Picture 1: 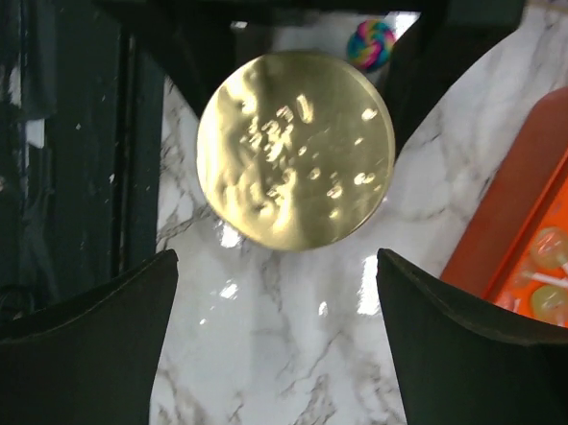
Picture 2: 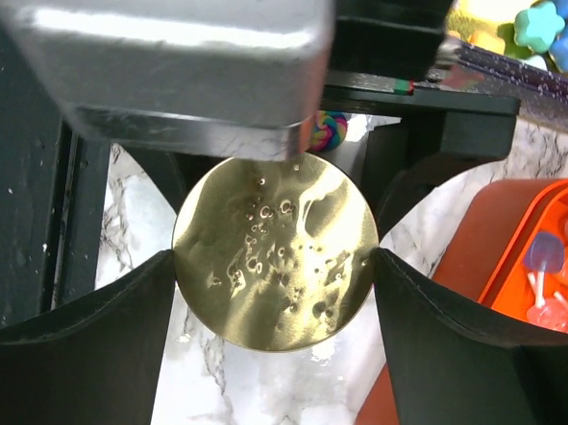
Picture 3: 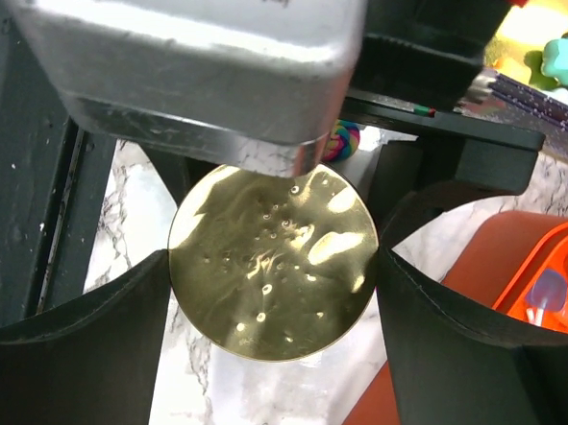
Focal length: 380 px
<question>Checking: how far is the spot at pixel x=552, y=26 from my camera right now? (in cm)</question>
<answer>approximately 18.8cm</answer>
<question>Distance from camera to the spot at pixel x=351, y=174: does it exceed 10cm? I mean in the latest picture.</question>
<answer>yes</answer>
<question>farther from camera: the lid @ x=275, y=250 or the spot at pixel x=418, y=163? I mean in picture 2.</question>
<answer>the lid @ x=275, y=250</answer>
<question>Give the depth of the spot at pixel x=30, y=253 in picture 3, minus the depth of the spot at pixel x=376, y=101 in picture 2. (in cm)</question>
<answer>11.6cm</answer>
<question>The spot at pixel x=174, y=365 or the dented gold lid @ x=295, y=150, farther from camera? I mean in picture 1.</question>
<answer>the spot at pixel x=174, y=365</answer>
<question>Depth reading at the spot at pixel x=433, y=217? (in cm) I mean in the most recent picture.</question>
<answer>approximately 14.2cm</answer>
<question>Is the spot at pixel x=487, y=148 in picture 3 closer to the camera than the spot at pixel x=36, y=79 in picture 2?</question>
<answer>yes</answer>
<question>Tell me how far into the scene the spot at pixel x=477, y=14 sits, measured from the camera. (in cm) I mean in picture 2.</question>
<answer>approximately 19.4cm</answer>
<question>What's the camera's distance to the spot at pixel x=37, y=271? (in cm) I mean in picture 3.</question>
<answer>approximately 22.2cm</answer>
